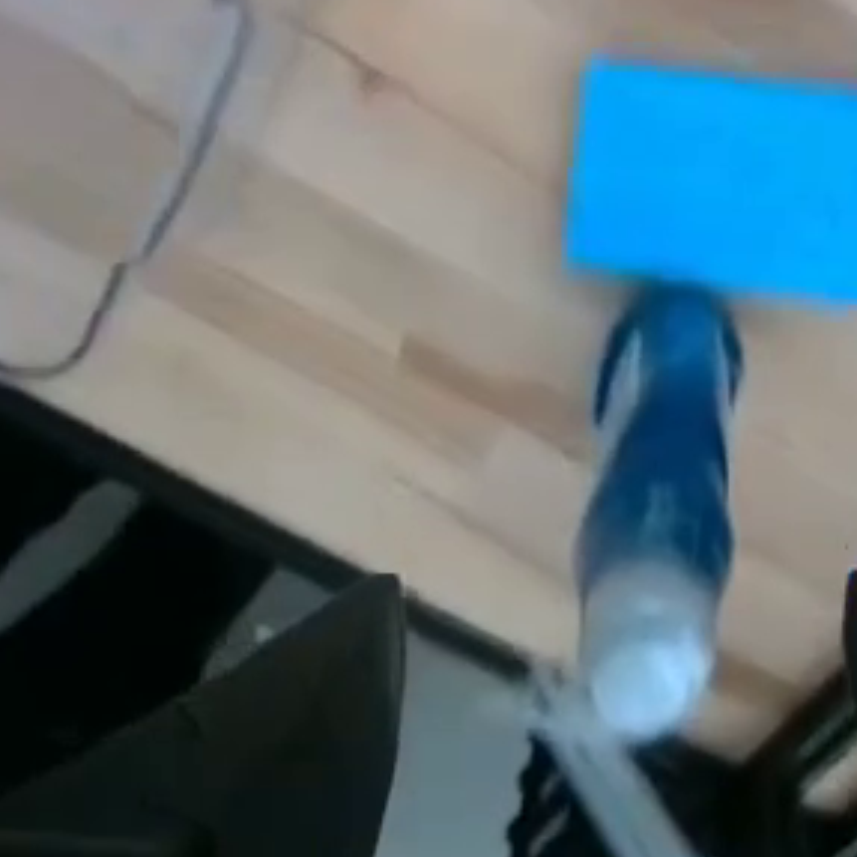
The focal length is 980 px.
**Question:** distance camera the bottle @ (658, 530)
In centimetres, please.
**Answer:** It's about 22.7 centimetres away.

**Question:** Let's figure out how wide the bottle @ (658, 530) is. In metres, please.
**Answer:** Looks like 0.035 metres.

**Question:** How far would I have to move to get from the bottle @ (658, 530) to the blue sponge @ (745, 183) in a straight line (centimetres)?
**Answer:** About 12.8 centimetres.

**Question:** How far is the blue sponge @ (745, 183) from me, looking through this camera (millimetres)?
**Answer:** That's 298 millimetres.

